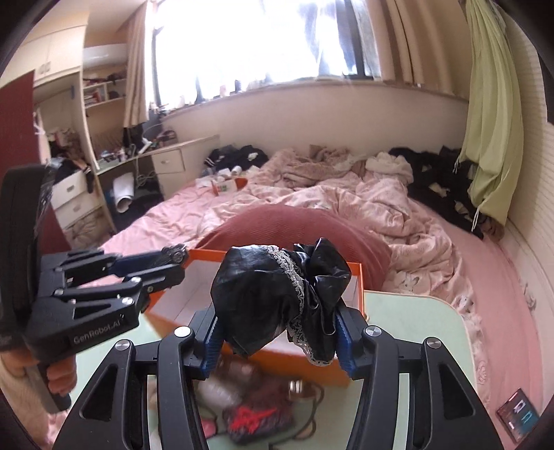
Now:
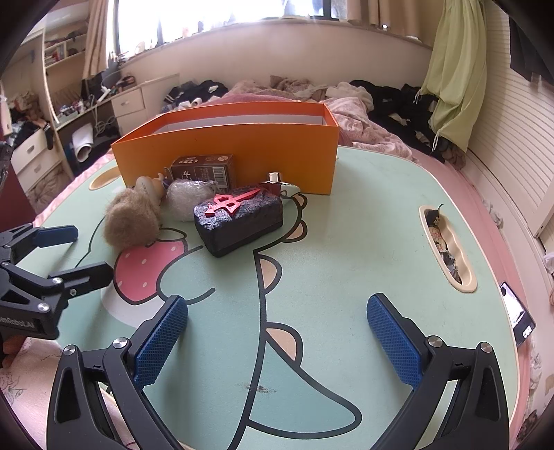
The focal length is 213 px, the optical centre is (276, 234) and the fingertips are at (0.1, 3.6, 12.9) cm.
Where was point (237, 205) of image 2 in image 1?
[256, 424]
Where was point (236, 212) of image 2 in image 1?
[254, 431]
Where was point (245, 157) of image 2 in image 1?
[267, 365]
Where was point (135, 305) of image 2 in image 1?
out of view
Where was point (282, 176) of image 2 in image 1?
[301, 383]
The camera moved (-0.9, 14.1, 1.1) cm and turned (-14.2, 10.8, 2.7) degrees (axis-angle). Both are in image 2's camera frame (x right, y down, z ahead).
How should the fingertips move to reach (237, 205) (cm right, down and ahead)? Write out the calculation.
Same point in image 1: (256, 424)
Lens distortion: too large to triangulate
Depth by eye: about 13.7 cm
Right of the camera = (x - centre x) * depth / focal length = (237 - 276) * 13.7 / 213 = -2.5 cm
Down from the camera = (y - centre y) * depth / focal length = (205 - 234) * 13.7 / 213 = -1.9 cm
Offset = (right, down, depth) - fingertips = (-2.5, -1.9, 13.7) - (0.1, 3.6, 12.9) = (-2.6, -5.5, 0.8) cm
Between the fingers? no
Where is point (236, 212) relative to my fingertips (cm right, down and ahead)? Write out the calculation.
Same point in image 1: (254, 431)
Lens distortion: too large to triangulate
Depth by eye: about 13.5 cm
Right of the camera = (x - centre x) * depth / focal length = (236 - 276) * 13.5 / 213 = -2.5 cm
Down from the camera = (y - centre y) * depth / focal length = (212 - 234) * 13.5 / 213 = -1.4 cm
Offset = (right, down, depth) - fingertips = (-2.5, -1.4, 13.5) - (0.1, 3.6, 12.9) = (-2.6, -5.0, 0.6) cm
Between the fingers? no
